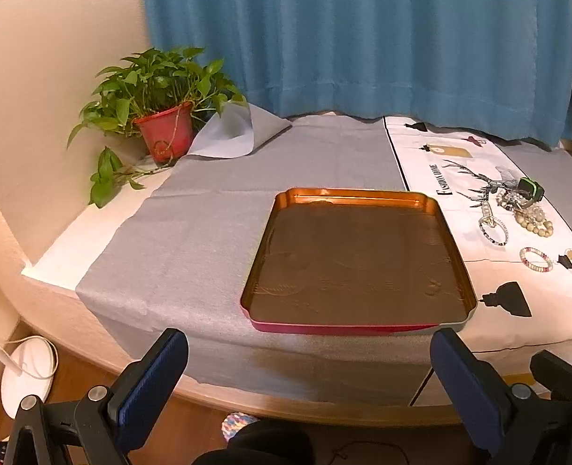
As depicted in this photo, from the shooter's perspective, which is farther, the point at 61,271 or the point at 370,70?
the point at 370,70

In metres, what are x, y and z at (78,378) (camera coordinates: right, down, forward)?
(-0.777, 0.515, 0.760)

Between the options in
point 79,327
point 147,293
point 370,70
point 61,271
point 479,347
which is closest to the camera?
point 479,347

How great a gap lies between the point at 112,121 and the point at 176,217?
0.281 metres

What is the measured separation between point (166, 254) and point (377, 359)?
31.5 centimetres

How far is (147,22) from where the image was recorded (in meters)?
0.631

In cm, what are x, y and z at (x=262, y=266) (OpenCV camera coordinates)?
(-2.9, 4.2, 35.5)

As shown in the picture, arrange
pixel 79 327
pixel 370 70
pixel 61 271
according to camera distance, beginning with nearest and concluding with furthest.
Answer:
pixel 61 271, pixel 79 327, pixel 370 70

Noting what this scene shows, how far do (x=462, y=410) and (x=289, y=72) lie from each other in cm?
78.5

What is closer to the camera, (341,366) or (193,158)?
(341,366)

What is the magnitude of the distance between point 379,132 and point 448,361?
710mm

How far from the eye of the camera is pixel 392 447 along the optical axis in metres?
0.519

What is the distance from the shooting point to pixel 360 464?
501 mm

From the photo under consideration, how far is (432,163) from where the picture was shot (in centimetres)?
53.4

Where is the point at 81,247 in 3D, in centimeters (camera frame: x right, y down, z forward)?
(-39.3, 2.3, 45.4)

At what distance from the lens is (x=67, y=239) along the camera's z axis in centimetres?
48.5

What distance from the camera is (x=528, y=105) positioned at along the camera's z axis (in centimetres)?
51.8

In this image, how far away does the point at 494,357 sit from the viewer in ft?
0.768

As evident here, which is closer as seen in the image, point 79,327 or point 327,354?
point 327,354

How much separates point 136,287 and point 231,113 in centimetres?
48.1

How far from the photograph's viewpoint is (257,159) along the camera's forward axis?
0.621 meters

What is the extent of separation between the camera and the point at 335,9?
590 mm

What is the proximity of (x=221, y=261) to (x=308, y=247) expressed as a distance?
0.115 m
